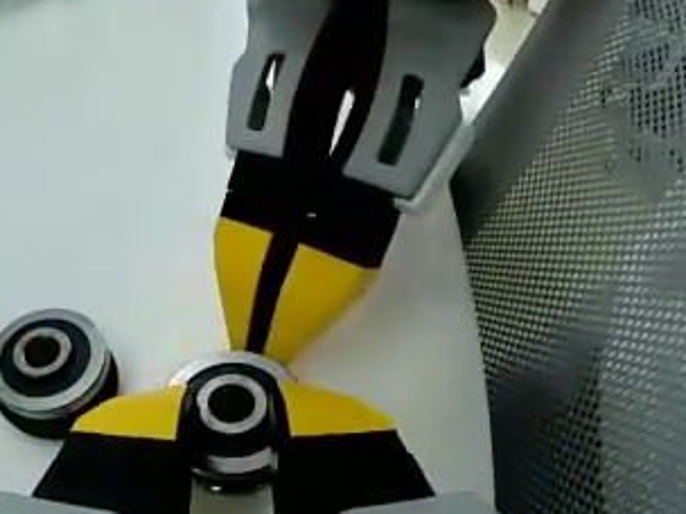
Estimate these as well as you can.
Question: Please report the distance between the lens and the wheel at column 231, row 411.
Answer: 13.4 centimeters

Question: Please report the distance between the lens and the spot at pixel column 319, row 289.
Answer: 13.8 centimeters

Question: Please report the distance between the lens and the spot at pixel column 113, row 289.
Answer: 17.5 centimeters

Question: Please report the distance between the lens and the spot at pixel column 445, row 512.
Answer: 6.6 centimeters

